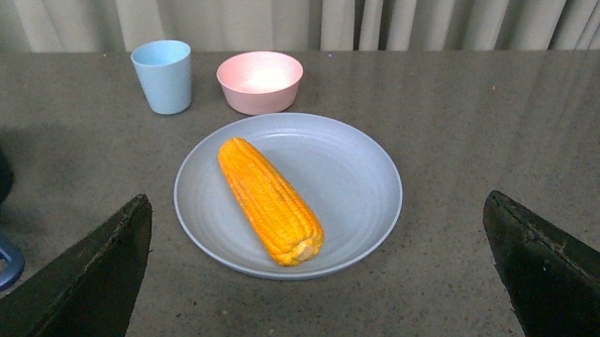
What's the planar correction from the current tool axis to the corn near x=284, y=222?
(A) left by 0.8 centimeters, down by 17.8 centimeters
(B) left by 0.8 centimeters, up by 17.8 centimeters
A
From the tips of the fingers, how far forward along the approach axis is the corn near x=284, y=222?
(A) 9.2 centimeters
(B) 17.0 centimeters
B
